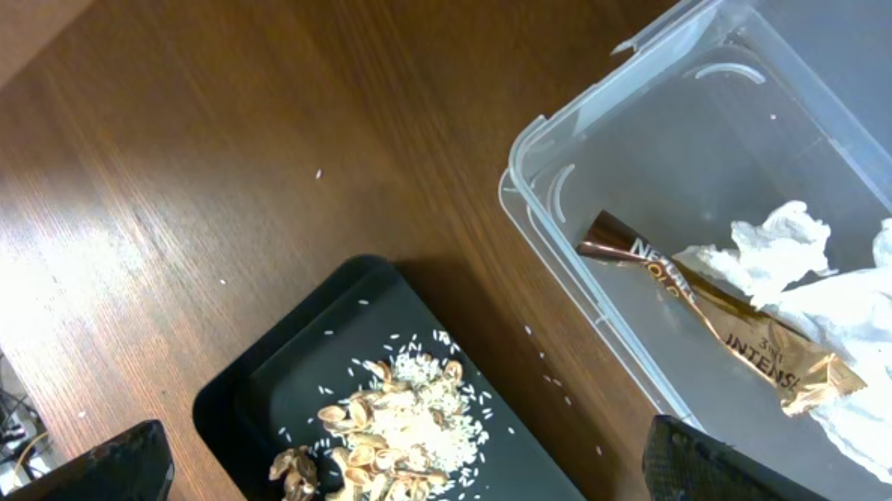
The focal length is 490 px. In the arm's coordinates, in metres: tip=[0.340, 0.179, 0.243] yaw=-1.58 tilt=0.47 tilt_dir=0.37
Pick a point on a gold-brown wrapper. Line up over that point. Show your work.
Gold-brown wrapper: at (807, 370)
Going straight down, the gripper lands at: (477, 314)
Error right in the image ≈ 0.187 m
Error up in the image ≈ -0.023 m
Image right, in the arm's axes = (cos(yaw), sin(yaw)) = (cos(-1.58), sin(-1.58)) = (-0.009, -1.000)
Image up, in the arm's axes = (-sin(yaw), cos(yaw)) = (1.000, -0.009)
Move = error right × image right + error up × image up = 0.187 × (-0.009, -1.000) + (-0.023) × (1.000, -0.009) = (-0.025, -0.187) m
Target = tip + move = (0.340, 0.179) + (-0.025, -0.187) = (0.315, -0.008) m
Distance to move = √((-0.025)² + (-0.187)²) = 0.189 m
Lined up before the move (within 0.02 m)? 0.189 ≥ 0.02, so no
